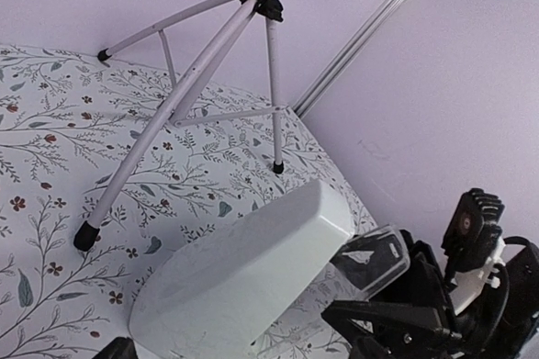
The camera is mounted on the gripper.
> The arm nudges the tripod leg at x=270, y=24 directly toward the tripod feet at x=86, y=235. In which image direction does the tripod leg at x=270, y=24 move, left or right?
left
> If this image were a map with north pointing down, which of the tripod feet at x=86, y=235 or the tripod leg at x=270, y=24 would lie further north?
the tripod feet
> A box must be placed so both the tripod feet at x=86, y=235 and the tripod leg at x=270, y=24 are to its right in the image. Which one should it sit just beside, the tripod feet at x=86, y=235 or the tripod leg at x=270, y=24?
the tripod feet
